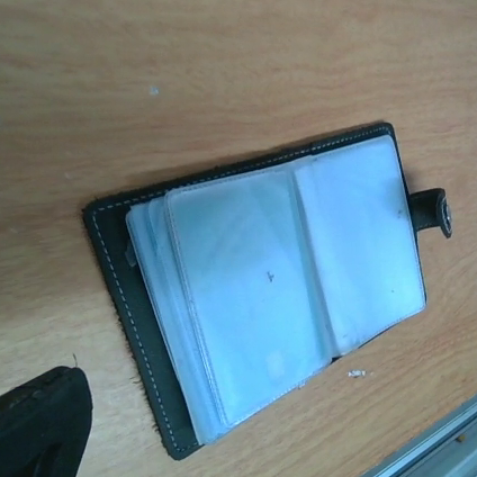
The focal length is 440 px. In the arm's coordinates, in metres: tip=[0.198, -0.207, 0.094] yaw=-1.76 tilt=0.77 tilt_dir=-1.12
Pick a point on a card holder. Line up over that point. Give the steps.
Card holder: pixel (277, 198)
Spot straight below the gripper: (163, 328)
Offset right in the image: about 0.047 m
Offset up in the image: about 0.048 m
Image right, in the arm's axes = (cos(yaw), sin(yaw)) = (cos(-1.76), sin(-1.76)) = (-0.188, -0.982)
Image up, in the arm's axes = (-sin(yaw), cos(yaw)) = (0.982, -0.188)
Move = offset right * image right + offset up * image up = 0.047 * (-0.188, -0.982) + 0.048 * (0.982, -0.188) = (0.038, -0.055) m
Goal = tip + move = (0.198, -0.207) + (0.038, -0.055) = (0.236, -0.262) m
Distance to move = sqrt(0.038^2 + (-0.055)^2) = 0.067 m
Lined up before the move (within 0.02 m)? 0.067 >= 0.02, so no
